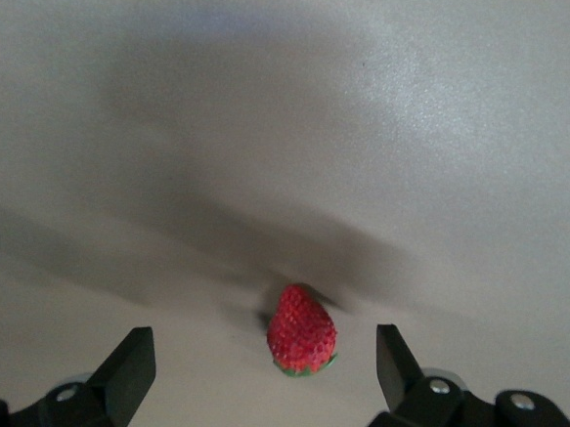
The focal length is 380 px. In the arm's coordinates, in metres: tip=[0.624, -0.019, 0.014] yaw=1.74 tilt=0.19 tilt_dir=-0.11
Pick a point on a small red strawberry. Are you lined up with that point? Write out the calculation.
Small red strawberry: at (302, 331)
Where the gripper would land: (267, 324)
Gap right in the image: about 0.015 m
Gap up in the image: about 0.001 m
Image right, in the arm's axes = (cos(yaw), sin(yaw)) = (cos(1.74), sin(1.74)) = (-0.168, 0.986)
Image up, in the arm's axes = (-sin(yaw), cos(yaw)) = (-0.986, -0.168)
Move = gap right * image right + gap up * image up = 0.015 * (-0.168, 0.986) + 0.001 * (-0.986, -0.168) = (-0.004, 0.015) m
New position = tip + move = (0.624, -0.019) + (-0.004, 0.015) = (0.620, -0.004) m
Length of the move = sqrt((-0.004)^2 + 0.015^2) = 0.016 m
Lined up (within 0.02 m)? 0.016 < 0.02, so yes
